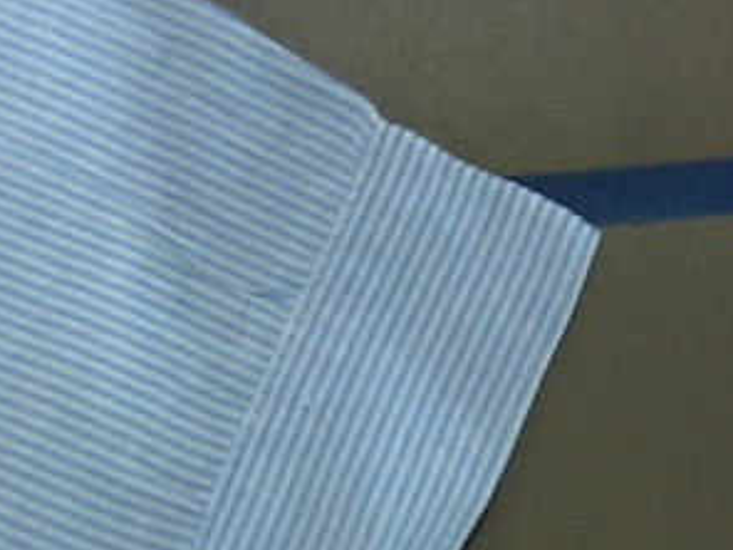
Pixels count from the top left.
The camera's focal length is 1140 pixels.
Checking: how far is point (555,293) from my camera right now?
19.7 centimetres
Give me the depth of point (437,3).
20.8 centimetres
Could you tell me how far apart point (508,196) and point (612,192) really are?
1.8 centimetres
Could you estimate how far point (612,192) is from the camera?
20.1 centimetres
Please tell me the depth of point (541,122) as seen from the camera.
20.4 centimetres
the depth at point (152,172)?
20.4 centimetres
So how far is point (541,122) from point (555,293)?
3.1 centimetres
